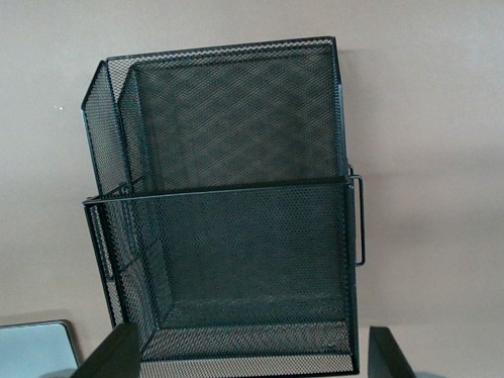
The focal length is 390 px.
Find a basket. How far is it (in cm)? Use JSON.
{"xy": [221, 216], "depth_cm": 51.3}
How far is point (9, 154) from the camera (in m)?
0.512
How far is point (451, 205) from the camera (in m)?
0.501
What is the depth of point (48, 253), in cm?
54.4
